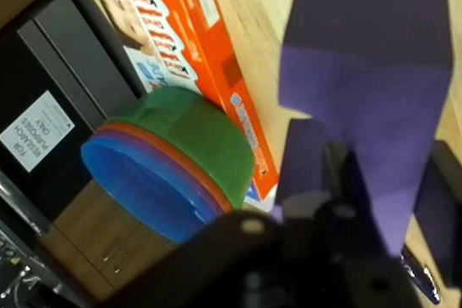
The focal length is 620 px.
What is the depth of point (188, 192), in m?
0.412
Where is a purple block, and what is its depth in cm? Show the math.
Position in the image: (366, 48)
Endpoints: (279, 82), (437, 122)
Size in the image = √((437 - 279)² + (122 - 82)²) = 163 px
Real size ≈ 3.9 cm
Depth = focal length × real size / size in the image = 620 × 3.9 / 163 = 14.8 cm
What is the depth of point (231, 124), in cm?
44.4
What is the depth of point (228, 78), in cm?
43.0
